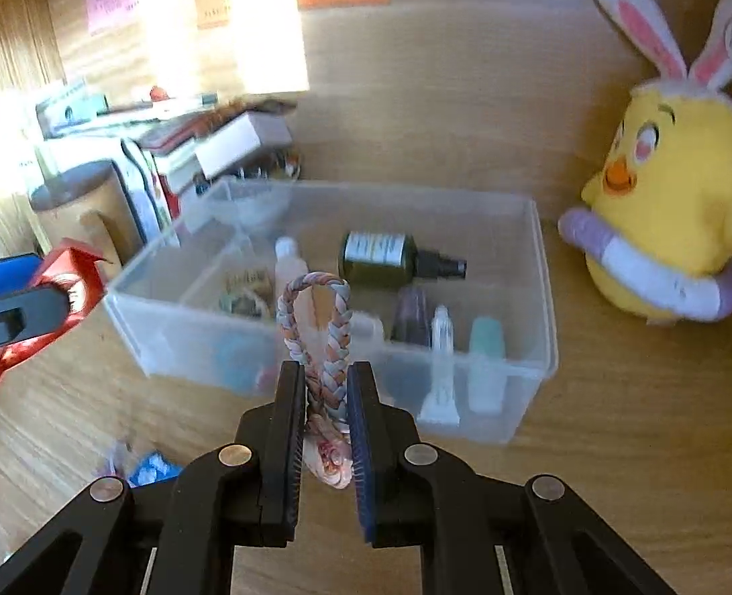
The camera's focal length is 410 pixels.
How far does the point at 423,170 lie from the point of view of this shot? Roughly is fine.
~16 in
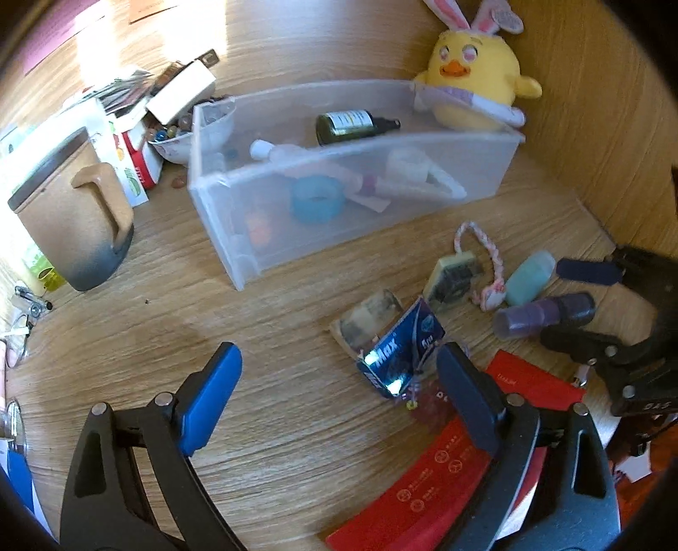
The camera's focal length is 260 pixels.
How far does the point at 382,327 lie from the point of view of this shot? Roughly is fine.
~5 in
